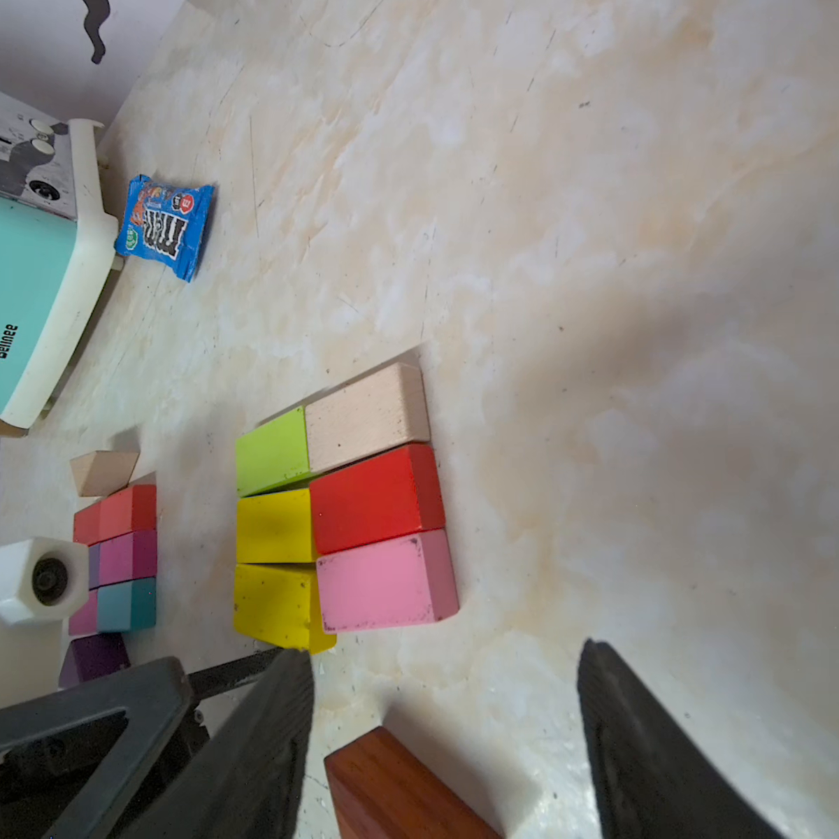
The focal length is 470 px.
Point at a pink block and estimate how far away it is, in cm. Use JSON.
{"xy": [386, 584], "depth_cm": 17.7}
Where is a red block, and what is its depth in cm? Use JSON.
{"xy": [373, 502], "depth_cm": 18.7}
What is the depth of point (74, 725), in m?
0.139
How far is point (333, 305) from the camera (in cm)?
24.1
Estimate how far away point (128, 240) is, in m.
0.391
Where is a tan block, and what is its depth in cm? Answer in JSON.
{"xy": [368, 417], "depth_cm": 19.6}
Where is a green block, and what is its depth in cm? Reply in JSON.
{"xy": [270, 449], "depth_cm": 23.5}
